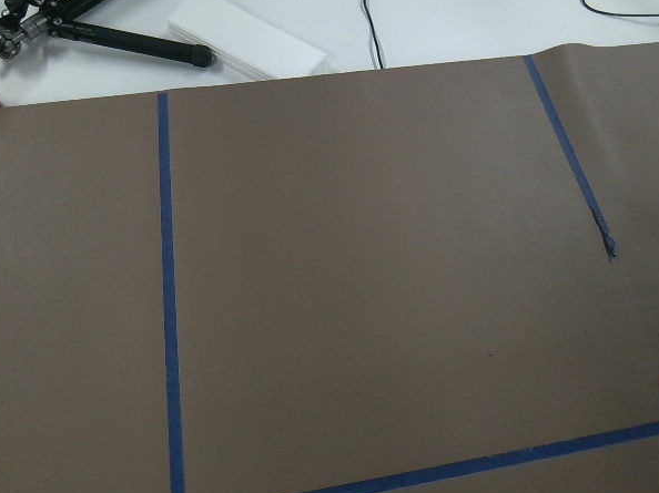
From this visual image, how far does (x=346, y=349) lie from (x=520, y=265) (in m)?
0.178

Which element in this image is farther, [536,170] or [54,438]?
[536,170]

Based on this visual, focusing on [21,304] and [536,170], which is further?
[536,170]

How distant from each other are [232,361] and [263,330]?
0.035 m

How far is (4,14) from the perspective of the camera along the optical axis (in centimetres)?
64.7

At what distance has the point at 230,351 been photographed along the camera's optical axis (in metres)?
0.426

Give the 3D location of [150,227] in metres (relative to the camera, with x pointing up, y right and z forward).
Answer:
(0.017, -0.162, 0.471)

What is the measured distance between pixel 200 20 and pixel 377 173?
14.32 inches

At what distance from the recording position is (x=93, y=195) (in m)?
0.483

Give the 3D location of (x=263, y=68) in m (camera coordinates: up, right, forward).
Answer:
(0.228, -0.084, 0.658)

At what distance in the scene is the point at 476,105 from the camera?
0.542m

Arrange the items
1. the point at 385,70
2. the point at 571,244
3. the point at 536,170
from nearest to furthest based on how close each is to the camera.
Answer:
the point at 571,244, the point at 536,170, the point at 385,70

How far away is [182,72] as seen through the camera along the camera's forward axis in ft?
2.217

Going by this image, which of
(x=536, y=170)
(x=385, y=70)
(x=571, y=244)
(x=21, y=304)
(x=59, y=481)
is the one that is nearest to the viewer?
(x=59, y=481)

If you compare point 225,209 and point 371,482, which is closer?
point 371,482

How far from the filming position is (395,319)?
441 mm

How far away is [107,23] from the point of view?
2.316 feet

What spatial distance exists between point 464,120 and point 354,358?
10.83 inches

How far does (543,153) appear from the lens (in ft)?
1.702

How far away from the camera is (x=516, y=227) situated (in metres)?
0.483

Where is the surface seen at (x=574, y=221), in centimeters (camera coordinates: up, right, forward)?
(2.4, 23.3, 48.7)

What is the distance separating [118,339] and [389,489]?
246mm

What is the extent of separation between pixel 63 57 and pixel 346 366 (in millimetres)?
563
